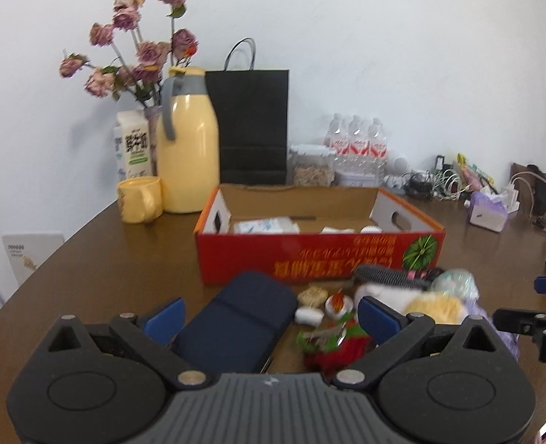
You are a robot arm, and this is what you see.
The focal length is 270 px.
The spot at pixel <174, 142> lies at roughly 50.3 cm from the camera.
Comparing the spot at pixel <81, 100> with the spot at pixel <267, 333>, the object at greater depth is the spot at pixel <81, 100>.
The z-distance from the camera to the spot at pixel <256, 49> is 67.0 cm.
